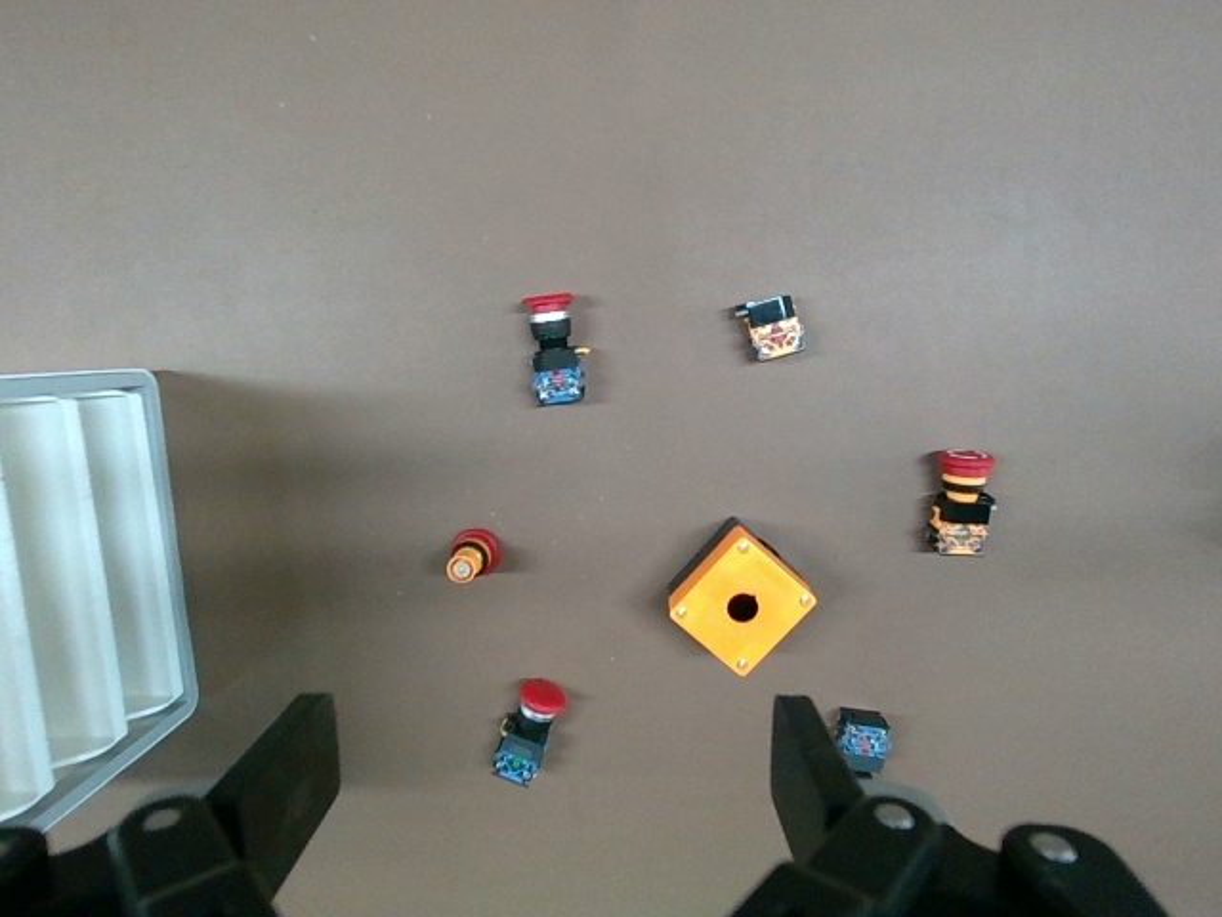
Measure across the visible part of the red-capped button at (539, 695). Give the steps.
True size ≈ 3.7 cm
Opposite edges: (522, 686), (564, 708)
Size in the image = √((564 − 522)² + (708 − 686)²) = 47 px
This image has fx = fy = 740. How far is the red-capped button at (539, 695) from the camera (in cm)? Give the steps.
Distance from the camera = focal length × true size / size in the image = 740 × 3.7 / 47 = 58.3 cm
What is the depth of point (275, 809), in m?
0.123
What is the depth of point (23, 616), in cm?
44.9
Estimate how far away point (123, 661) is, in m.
0.562
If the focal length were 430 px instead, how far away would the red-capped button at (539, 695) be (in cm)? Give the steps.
Distance from the camera = focal length × true size / size in the image = 430 × 3.7 / 47 = 33.9 cm
